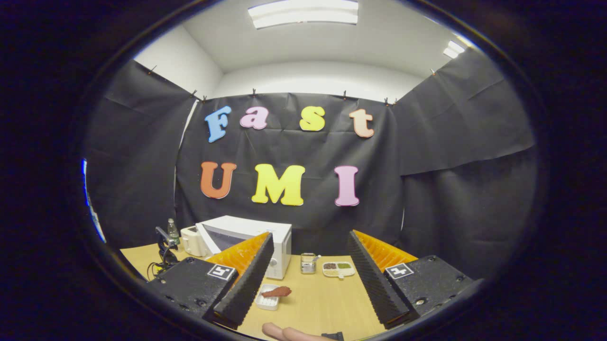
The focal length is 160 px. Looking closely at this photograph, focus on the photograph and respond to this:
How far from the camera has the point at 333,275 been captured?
56.6cm

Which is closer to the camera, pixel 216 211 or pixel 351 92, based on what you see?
pixel 216 211

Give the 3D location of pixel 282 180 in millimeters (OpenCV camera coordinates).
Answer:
(-151, 49, 1036)

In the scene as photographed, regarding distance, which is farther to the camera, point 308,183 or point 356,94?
point 356,94

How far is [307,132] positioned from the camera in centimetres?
108.8

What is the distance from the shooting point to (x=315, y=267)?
2.093ft

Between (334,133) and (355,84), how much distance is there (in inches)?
44.71

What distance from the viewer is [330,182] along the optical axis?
3.374ft

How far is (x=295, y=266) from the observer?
0.667 meters

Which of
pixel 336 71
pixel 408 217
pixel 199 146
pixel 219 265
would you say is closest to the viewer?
pixel 219 265

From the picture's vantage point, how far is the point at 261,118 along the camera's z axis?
1090 millimetres

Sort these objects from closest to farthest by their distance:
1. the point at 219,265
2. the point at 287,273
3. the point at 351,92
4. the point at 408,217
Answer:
the point at 219,265 < the point at 287,273 < the point at 408,217 < the point at 351,92

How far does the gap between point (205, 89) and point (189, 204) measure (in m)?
1.760

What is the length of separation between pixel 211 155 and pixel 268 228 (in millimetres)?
807

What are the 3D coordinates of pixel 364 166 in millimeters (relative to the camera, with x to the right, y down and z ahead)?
(428, -61, 1024)

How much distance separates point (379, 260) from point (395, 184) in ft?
3.647

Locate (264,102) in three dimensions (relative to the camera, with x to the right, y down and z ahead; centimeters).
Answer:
(-33.4, -68.7, 111.0)

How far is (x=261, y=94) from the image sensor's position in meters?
1.120

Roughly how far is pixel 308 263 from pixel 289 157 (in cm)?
78.4

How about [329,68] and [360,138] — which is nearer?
[360,138]

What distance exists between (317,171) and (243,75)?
2000 millimetres

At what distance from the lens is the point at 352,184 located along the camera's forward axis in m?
1.019

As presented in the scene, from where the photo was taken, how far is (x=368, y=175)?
3.393ft
